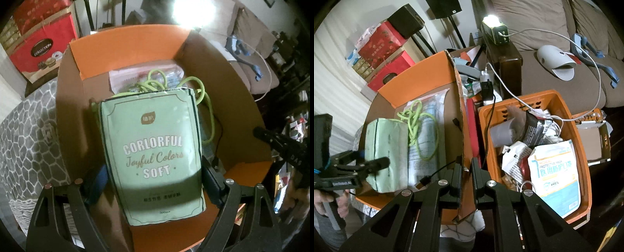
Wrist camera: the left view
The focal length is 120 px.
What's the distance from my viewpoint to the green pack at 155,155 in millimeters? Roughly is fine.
Approx. 86 millimeters.
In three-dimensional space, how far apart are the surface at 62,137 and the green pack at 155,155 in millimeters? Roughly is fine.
Approx. 84 millimeters.
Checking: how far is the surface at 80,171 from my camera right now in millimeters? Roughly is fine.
Approx. 94 millimeters.
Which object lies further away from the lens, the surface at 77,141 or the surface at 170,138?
The surface at 77,141.
